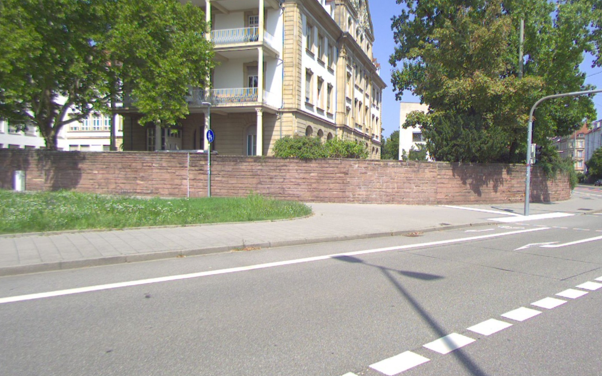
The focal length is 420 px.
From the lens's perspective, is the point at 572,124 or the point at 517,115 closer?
the point at 517,115

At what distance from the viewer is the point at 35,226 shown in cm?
997

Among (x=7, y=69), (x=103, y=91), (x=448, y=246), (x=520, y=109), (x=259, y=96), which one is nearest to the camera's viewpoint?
(x=448, y=246)

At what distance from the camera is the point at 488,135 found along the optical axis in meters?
22.0

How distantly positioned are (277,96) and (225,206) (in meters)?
21.2

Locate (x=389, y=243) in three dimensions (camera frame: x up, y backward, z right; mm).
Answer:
(-1278, -9931, 2112)

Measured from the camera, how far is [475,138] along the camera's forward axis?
2168 cm

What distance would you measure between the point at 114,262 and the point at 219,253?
1.88 m

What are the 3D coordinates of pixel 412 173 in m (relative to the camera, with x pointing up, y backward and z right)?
(0.73, -22.05, 5.94)

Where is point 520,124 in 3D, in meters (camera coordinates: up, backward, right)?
(3.29, -21.99, 11.87)

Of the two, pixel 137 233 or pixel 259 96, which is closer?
pixel 137 233

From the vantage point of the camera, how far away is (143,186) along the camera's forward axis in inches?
900

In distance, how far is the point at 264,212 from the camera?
44.6ft

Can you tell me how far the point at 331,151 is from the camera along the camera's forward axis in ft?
71.1

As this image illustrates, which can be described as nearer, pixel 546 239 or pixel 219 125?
pixel 546 239

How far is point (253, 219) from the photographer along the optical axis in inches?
504

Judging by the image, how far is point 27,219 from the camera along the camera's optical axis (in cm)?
992

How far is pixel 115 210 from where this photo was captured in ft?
40.2

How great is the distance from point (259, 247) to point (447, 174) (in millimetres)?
15991

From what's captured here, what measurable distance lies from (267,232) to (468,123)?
52.5 feet

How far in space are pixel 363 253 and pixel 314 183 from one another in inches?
509

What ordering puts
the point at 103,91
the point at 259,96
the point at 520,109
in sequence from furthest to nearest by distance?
1. the point at 259,96
2. the point at 103,91
3. the point at 520,109

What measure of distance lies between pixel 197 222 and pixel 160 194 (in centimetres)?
764
